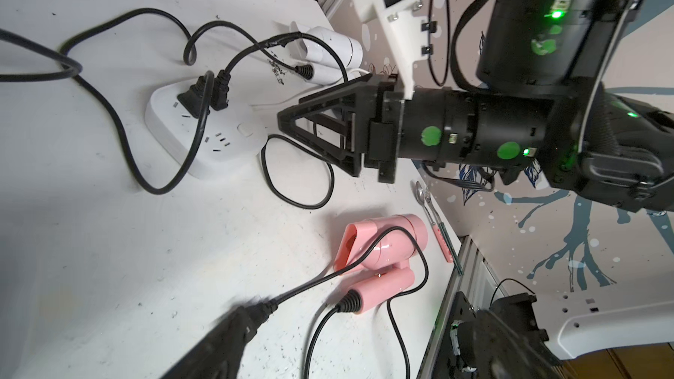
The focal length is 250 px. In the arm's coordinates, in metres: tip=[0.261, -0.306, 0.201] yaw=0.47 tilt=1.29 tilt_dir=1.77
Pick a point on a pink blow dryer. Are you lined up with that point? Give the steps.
Pink blow dryer: at (388, 259)
Where the gripper would land, going straight down: (198, 369)
Offset right in the picture ≈ 0.183 m
Offset up in the picture ≈ 0.124 m
Picture right, in the arm's axes = (cos(yaw), sin(yaw)) = (cos(0.47), sin(0.47)) = (0.892, 0.453)
Picture up, in the arm's axes = (-sin(yaw), cos(yaw)) = (-0.453, 0.892)
Move = offset right · picture right + offset up · picture up = 0.183 · (0.892, 0.453) + 0.124 · (-0.453, 0.892) = (0.107, 0.194) m
Goal = tip + move = (0.261, -0.306) + (0.107, 0.194) = (0.368, -0.112) m
Distance to move = √(0.107² + 0.194²) = 0.222 m
Lined up (within 0.02 m)? 0.222 ≥ 0.02, so no
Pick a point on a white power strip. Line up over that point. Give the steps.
White power strip: at (236, 133)
Where the gripper would land, going straight down: (198, 369)
Offset right in the picture ≈ -0.047 m, ignoring height (the point only appears right of the landing spot because of the viewpoint)
Offset up in the picture ≈ 0.198 m
Picture right, in the arm's axes = (cos(yaw), sin(yaw)) = (cos(0.47), sin(0.47)) = (0.892, 0.453)
Picture up, in the arm's axes = (-sin(yaw), cos(yaw)) = (-0.453, 0.892)
Move = offset right · picture right + offset up · picture up = -0.047 · (0.892, 0.453) + 0.198 · (-0.453, 0.892) = (-0.132, 0.155) m
Goal = tip + move = (0.261, -0.306) + (-0.132, 0.155) = (0.129, -0.151) m
Distance to move = √((-0.132)² + 0.155²) = 0.204 m
Lined up already (within 0.02 m)? 0.204 ≥ 0.02, so no
